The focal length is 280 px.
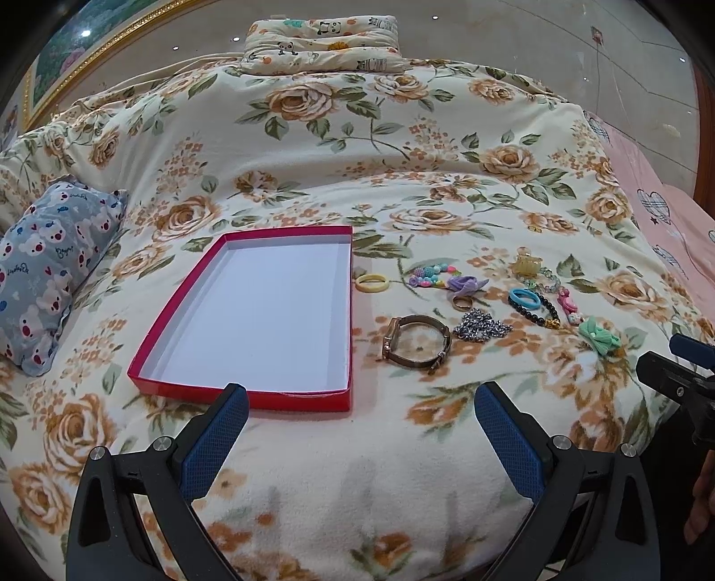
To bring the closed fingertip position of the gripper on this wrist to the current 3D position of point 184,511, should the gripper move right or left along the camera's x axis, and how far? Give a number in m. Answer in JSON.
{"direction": "left", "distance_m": 0.041}

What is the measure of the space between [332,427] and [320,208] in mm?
451

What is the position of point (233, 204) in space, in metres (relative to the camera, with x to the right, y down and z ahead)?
(-0.297, -0.235, 0.557)

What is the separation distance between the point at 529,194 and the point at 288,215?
1.988ft

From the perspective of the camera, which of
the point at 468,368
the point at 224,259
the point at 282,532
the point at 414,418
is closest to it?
the point at 282,532

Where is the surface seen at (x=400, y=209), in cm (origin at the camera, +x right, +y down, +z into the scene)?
(7.3, -18.3, 49.7)

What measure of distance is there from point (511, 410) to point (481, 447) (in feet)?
0.304

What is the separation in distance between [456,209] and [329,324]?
382 mm

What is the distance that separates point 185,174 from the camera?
513 millimetres

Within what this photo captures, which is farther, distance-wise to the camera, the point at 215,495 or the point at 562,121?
the point at 562,121

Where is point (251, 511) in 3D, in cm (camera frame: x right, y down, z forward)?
(-6.9, 12.8, 12.7)

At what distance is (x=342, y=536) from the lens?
120 millimetres

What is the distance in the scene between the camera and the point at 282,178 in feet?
1.916

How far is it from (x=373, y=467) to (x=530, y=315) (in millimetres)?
223

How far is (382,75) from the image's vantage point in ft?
1.780

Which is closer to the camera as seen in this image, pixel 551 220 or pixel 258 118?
pixel 551 220

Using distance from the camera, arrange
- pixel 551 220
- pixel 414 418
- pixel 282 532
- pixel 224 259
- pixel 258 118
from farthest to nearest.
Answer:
1. pixel 258 118
2. pixel 551 220
3. pixel 224 259
4. pixel 414 418
5. pixel 282 532

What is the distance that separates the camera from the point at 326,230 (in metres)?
0.405

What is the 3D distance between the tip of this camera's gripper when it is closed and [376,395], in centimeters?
8.5

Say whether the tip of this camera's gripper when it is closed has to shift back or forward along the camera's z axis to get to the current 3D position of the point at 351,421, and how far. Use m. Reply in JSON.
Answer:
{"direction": "forward", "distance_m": 0.055}

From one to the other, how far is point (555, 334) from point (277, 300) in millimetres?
308

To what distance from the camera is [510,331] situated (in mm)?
243

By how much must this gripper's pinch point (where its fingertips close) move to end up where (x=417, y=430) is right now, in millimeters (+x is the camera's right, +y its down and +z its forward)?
(37, 49, 39)

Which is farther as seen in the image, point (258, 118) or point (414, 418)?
point (258, 118)

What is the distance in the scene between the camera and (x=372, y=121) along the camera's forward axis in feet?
1.884

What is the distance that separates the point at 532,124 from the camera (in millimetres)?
584

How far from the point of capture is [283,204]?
572mm
